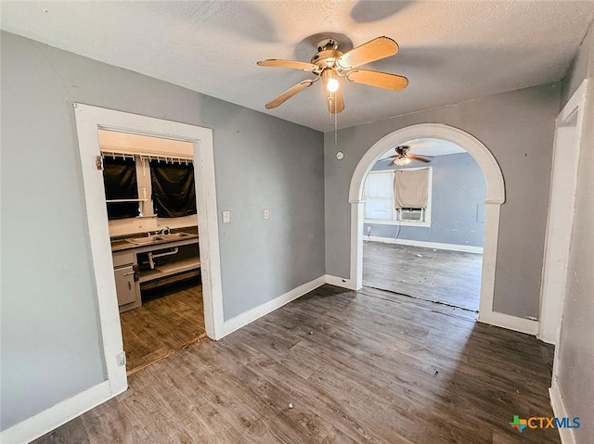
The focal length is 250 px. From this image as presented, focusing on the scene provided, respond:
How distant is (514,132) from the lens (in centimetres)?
239

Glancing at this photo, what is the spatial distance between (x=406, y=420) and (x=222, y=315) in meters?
1.76

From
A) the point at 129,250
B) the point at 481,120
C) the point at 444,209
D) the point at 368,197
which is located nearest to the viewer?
the point at 481,120

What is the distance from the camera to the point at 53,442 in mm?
1482

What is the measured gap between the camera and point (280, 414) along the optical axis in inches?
64.4

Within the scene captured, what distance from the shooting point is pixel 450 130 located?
2.71m

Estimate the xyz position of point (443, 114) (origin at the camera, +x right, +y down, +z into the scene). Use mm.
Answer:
(1609, -1185, 2744)

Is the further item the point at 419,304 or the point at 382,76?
the point at 419,304

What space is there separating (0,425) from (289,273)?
2.52m

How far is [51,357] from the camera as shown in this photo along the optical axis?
1562 millimetres

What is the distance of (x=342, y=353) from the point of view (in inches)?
88.4

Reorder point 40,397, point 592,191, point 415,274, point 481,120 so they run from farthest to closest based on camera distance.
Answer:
point 415,274, point 481,120, point 40,397, point 592,191

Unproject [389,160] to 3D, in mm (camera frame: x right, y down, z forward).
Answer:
(2553, -1693, 6891)

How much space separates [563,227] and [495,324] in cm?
116

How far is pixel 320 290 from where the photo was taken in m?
3.67

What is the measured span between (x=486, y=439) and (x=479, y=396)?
1.18ft

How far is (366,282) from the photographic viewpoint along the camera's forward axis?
4.01 m

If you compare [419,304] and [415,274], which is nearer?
[419,304]

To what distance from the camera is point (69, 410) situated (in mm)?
1630

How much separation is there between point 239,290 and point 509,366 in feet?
8.12

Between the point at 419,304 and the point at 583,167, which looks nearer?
the point at 583,167

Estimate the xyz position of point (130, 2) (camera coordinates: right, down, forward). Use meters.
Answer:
(-0.79, -1.05, 1.19)

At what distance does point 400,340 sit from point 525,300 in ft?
4.30
